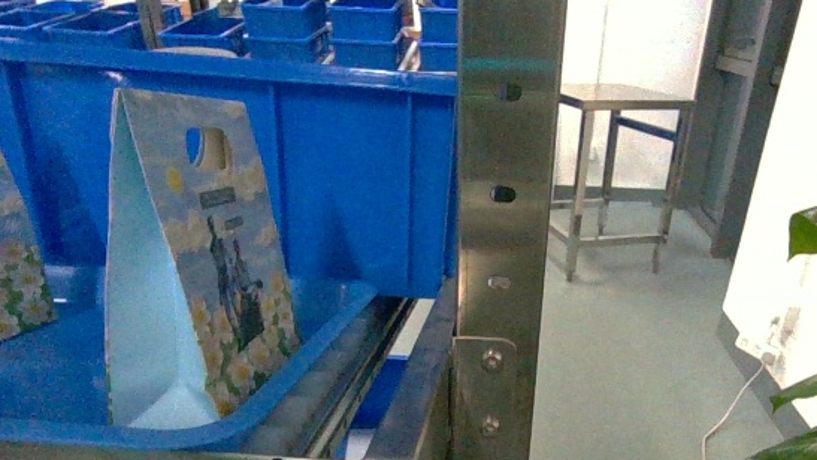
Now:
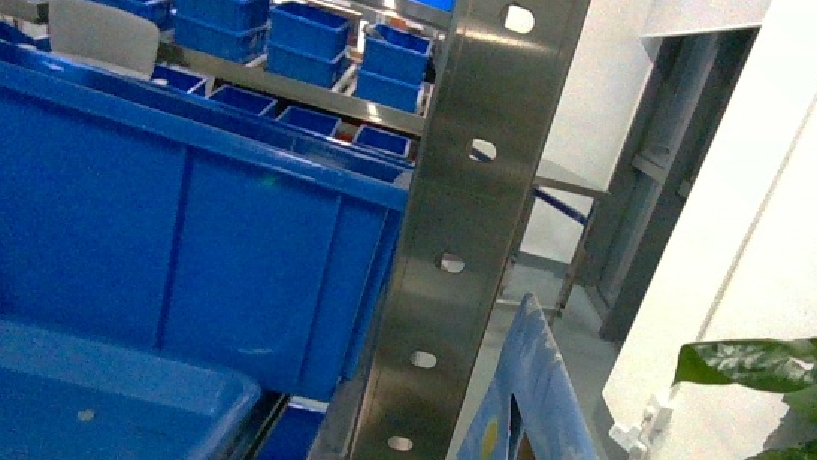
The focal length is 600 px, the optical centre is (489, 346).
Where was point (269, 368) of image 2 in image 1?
[382, 275]
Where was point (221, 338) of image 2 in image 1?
[336, 254]
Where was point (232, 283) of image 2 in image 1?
[334, 201]
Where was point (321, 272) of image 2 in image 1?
[408, 174]
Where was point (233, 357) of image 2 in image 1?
[349, 270]
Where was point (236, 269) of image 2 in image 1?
[336, 188]
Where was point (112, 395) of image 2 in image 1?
hidden
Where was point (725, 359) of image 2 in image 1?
out of view
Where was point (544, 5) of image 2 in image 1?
out of view
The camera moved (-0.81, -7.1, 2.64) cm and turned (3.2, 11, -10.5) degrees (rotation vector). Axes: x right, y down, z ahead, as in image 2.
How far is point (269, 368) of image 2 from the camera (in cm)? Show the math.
Same point in image 1: (382, 275)
Lens distortion: small
With the camera's turn undone = (382, 275) rotated by (-3.2, -11, 10.5) degrees = (272, 276)
Disparity in y = 276 − 368 = -92 px
Pixels from centre = 276 − 346 = -70 px
Depth = (focal length × move down − pixels from centre × move ahead) / disparity = (600 × (-7.1) − (-70) × 2.64) / (-92) = (-4260 − (-184.8)) / (-92) = -4075.2 / (-92) = 44.3 cm
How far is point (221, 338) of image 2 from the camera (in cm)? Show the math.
Same point in image 1: (336, 254)
Lens distortion: small
With the camera's turn undone = (336, 254) rotated by (-3.2, -11, 10.5) degrees = (226, 244)
Disparity in y = 244 − 338 = -94 px
Pixels from centre = 244 − 346 = -102 px
Depth = (focal length × move down − pixels from centre × move ahead) / disparity = (600 × (-7.1) − (-102) × 2.64) / (-94) = (-4260 − (-269.28)) / (-94) = -3990.72 / (-94) = 42.5 cm
